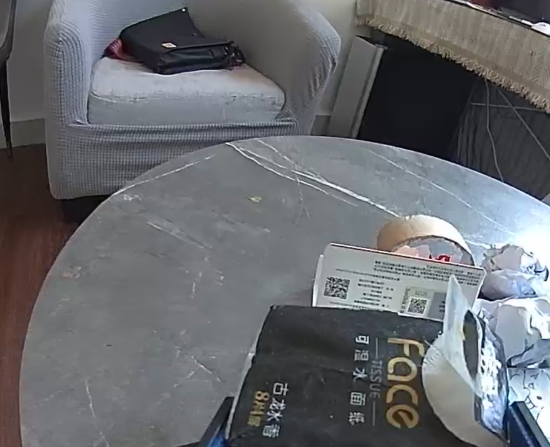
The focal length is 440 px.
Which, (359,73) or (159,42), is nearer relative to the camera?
(159,42)

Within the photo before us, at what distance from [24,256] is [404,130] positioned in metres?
1.37

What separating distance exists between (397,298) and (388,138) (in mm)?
1549

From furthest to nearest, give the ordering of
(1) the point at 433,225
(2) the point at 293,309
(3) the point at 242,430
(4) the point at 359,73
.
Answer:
(4) the point at 359,73
(1) the point at 433,225
(2) the point at 293,309
(3) the point at 242,430

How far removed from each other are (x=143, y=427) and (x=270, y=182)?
0.683 ft

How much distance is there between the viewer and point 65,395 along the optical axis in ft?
0.51

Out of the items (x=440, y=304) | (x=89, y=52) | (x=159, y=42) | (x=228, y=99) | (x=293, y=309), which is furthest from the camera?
(x=159, y=42)

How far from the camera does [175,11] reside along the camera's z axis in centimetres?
129.1

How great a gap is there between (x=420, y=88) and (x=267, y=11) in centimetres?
70.3

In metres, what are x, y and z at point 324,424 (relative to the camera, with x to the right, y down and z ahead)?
(0.010, 0.046, 0.095)

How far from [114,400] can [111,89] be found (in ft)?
3.00

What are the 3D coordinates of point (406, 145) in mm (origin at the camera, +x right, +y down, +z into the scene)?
(507, -317, 1690)

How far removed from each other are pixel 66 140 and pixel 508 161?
57.75 inches

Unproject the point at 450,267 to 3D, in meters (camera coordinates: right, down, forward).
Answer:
(0.078, 0.019, 0.185)

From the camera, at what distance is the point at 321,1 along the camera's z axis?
5.069ft

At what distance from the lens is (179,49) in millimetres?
1102

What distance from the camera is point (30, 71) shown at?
4.335 feet

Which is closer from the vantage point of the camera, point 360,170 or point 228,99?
point 360,170

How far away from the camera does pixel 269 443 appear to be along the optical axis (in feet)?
0.30

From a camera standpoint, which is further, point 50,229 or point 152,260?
point 50,229

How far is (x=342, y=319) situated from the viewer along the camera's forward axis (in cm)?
12.7

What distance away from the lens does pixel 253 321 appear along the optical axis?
0.20 metres

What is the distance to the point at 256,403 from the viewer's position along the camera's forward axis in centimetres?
10.2
